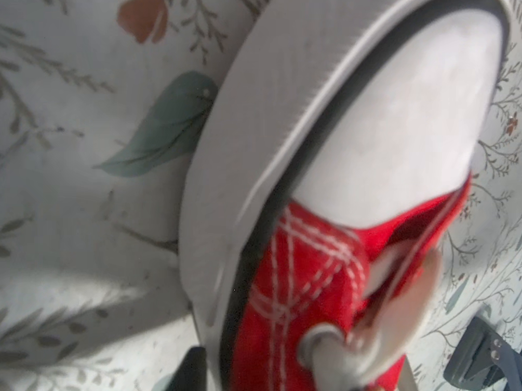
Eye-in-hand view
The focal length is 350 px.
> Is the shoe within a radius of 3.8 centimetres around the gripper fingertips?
no
